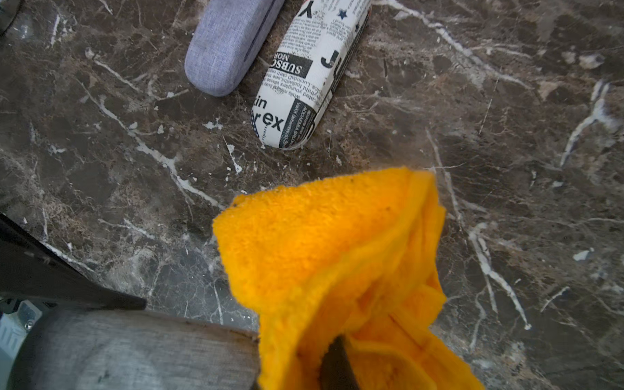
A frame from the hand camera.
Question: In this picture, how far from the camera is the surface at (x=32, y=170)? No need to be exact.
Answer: ~29 cm.

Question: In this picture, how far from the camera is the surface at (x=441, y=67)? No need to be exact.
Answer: ~21 cm.

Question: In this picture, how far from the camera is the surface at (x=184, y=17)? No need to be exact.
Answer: ~26 cm.

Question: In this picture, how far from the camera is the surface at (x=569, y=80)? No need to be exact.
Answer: ~20 cm.

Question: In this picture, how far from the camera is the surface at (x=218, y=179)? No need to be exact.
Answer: ~24 cm.

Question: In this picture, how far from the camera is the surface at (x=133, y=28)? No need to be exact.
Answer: ~27 cm.

